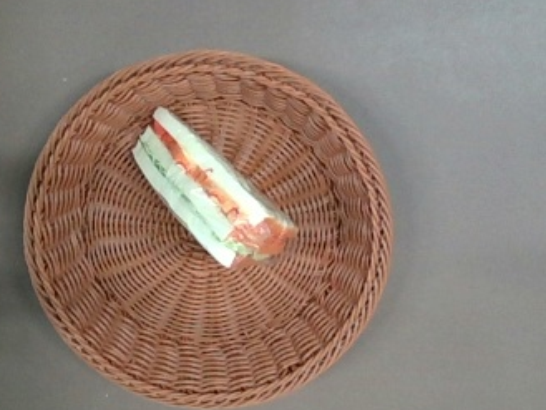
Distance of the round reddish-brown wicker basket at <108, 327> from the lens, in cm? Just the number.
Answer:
54.7
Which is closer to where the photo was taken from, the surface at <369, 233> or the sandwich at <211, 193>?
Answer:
sandwich at <211, 193>
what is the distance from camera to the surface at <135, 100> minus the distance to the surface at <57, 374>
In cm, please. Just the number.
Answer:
-8.4
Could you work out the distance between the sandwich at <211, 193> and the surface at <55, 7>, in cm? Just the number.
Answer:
22.0
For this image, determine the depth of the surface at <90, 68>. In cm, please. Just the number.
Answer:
53.3
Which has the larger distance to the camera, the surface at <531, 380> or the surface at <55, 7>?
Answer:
surface at <531, 380>
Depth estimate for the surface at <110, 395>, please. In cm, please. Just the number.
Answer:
59.4
